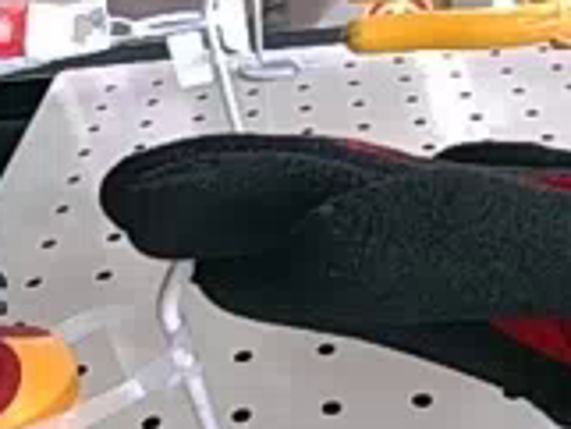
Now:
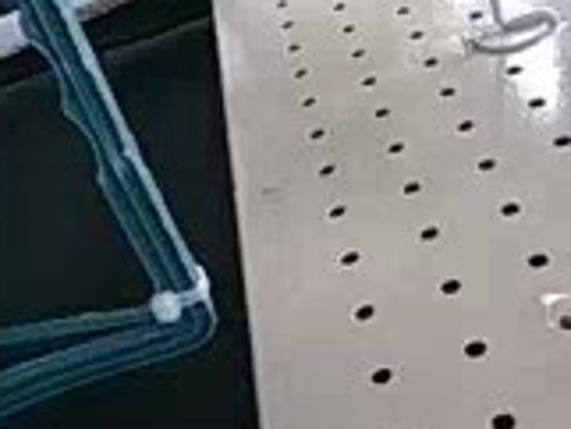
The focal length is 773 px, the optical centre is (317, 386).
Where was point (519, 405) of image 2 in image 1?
out of view
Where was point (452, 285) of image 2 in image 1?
out of view
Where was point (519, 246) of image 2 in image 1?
out of view
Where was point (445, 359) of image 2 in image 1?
out of view
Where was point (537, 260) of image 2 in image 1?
out of view
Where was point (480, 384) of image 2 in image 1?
out of view
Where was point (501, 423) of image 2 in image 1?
out of view
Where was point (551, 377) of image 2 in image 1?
out of view
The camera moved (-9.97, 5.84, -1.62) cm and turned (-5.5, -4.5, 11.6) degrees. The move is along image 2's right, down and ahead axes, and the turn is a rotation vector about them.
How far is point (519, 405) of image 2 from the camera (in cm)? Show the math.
Match in image 1: out of view, so can't triangulate
Estimated depth ≈ 21.5 cm
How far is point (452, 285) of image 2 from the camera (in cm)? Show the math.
Match in image 1: out of view, so can't triangulate
Estimated depth ≈ 25.6 cm
